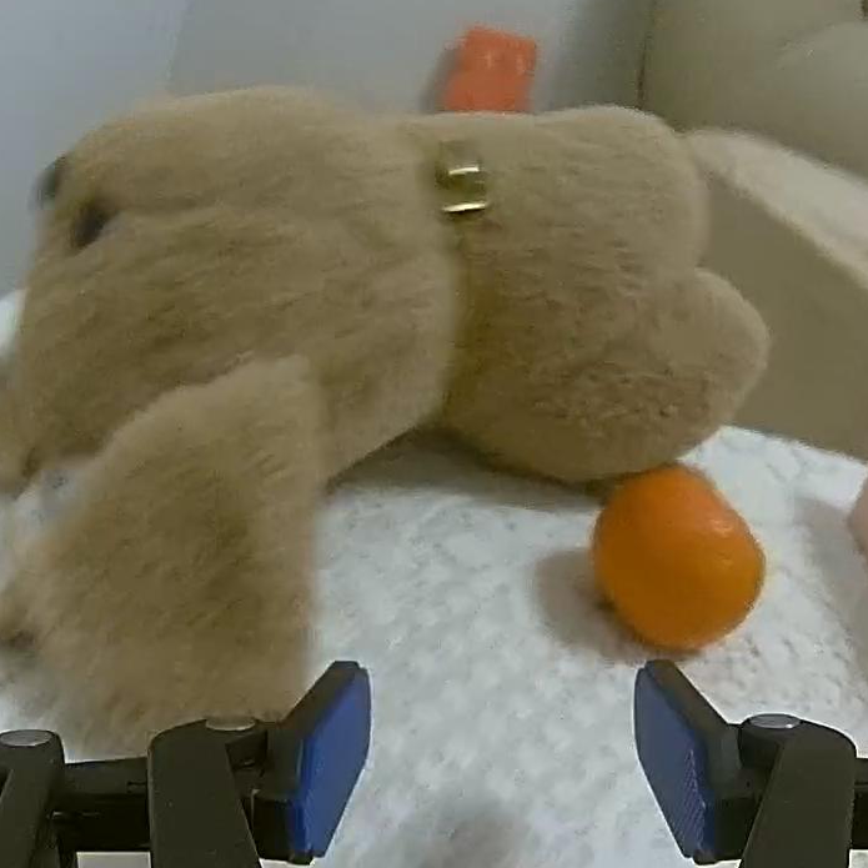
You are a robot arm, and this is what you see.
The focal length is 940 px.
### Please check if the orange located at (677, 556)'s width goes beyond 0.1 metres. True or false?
False.

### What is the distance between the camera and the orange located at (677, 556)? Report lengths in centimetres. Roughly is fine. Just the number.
23

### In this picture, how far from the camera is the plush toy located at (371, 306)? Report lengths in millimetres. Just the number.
205

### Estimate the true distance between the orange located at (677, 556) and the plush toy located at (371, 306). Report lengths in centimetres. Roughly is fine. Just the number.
10

